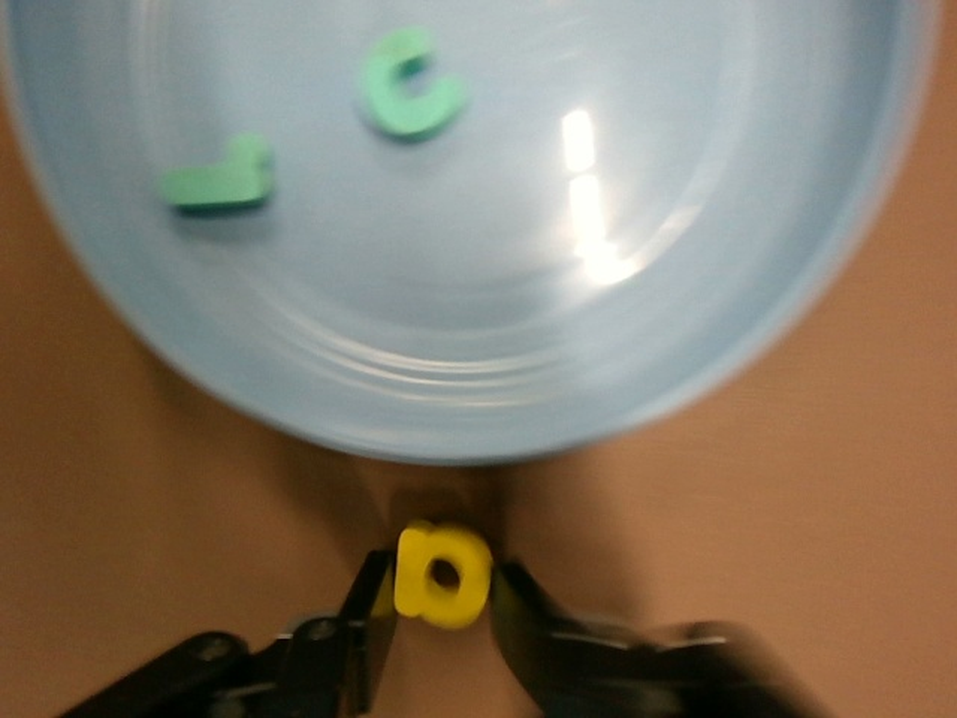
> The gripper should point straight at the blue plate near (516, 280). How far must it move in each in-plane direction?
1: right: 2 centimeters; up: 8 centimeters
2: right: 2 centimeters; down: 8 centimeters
1
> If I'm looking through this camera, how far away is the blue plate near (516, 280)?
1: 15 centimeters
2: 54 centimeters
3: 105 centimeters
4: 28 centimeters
1
